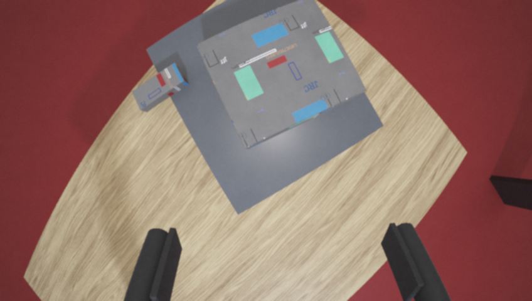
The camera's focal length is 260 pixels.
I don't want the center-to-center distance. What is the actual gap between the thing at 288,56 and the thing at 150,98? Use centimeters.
4.8 centimeters

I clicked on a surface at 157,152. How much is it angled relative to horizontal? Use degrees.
0 degrees

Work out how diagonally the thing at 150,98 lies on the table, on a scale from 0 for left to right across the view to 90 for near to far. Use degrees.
30 degrees

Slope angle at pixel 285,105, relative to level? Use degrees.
0 degrees

